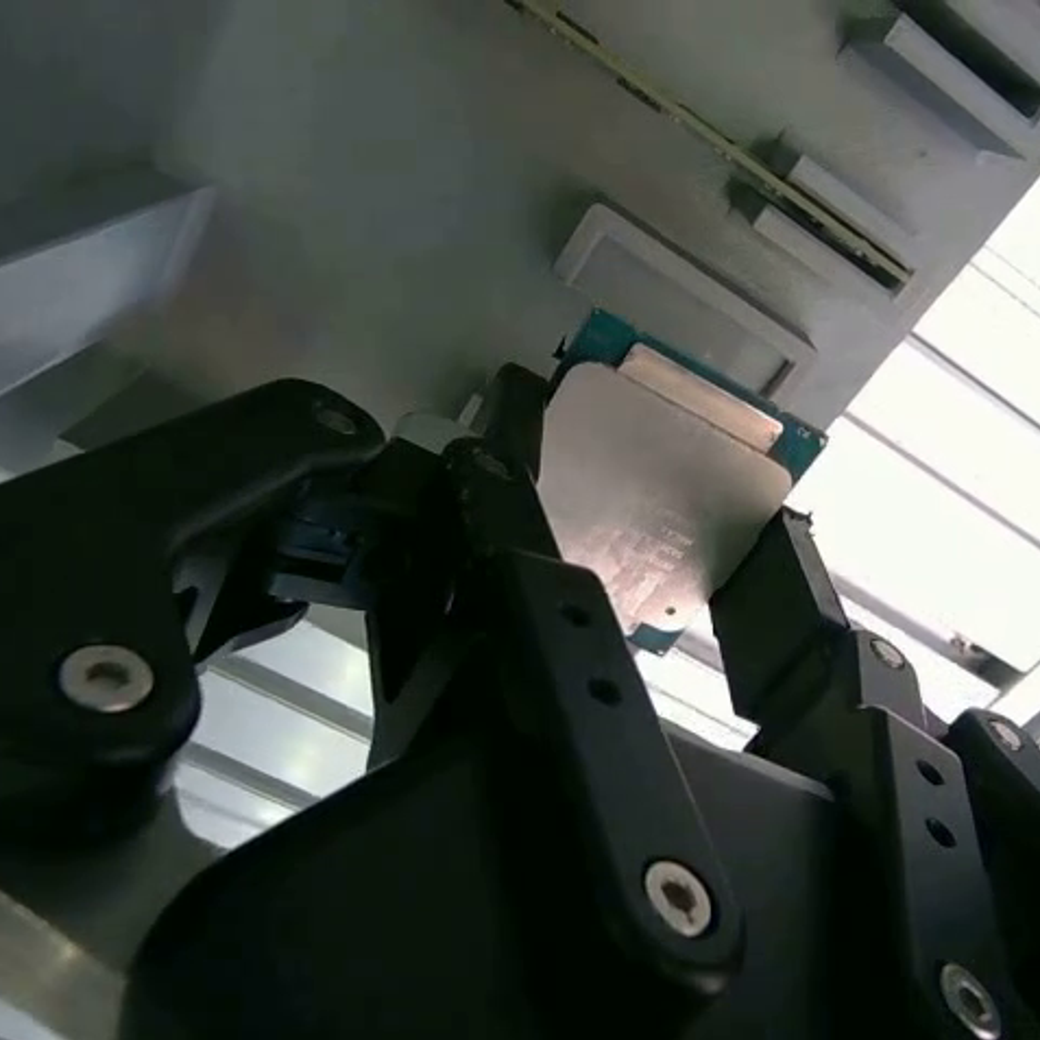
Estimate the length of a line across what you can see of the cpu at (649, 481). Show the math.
Real span ≈ 4.3 cm
Edge pixels: (541, 401), (744, 551)
Span in pixels = √((744 − 541)² + (551 − 401)²) = 252 px
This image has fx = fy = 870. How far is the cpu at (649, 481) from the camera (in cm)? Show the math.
Distance from the camera = focal length × real span / span in pixels = 870 × 4.3 / 252 = 14.8 cm
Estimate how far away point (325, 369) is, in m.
0.20
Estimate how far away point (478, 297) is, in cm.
19.0
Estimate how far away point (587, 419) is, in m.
0.13
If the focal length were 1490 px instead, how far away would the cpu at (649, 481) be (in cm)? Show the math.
Distance from the camera = focal length × real span / span in pixels = 1490 × 4.3 / 252 = 25.4 cm
